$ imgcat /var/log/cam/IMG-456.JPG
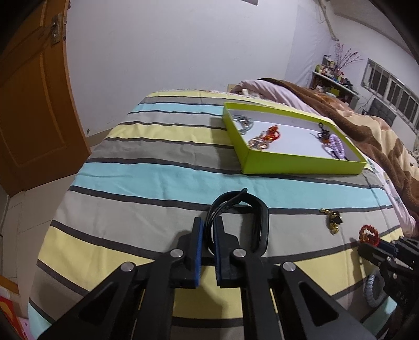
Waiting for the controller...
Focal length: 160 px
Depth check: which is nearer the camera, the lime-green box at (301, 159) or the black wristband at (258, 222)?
the black wristband
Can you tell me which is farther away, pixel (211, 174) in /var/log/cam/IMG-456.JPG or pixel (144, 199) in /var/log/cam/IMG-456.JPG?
pixel (211, 174) in /var/log/cam/IMG-456.JPG
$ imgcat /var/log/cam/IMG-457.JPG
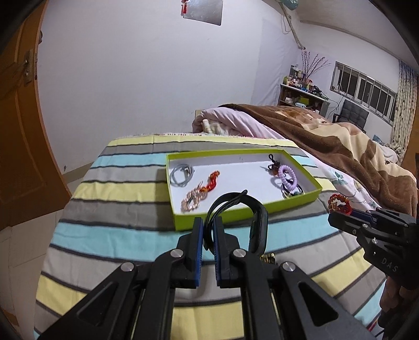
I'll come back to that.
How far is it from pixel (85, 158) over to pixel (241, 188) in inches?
49.7 inches
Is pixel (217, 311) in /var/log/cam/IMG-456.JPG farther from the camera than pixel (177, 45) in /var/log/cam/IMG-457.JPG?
no
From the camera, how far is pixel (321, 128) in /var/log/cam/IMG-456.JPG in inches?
10.9 inches
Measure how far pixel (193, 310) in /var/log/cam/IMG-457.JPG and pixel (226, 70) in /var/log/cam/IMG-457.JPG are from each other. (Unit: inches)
68.1 inches
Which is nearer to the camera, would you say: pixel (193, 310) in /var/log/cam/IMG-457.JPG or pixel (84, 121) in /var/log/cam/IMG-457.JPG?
pixel (193, 310) in /var/log/cam/IMG-457.JPG
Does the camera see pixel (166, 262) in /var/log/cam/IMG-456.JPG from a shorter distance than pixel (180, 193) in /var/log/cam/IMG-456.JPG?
yes
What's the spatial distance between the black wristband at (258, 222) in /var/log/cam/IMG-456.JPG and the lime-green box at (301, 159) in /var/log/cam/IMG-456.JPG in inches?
4.0 inches
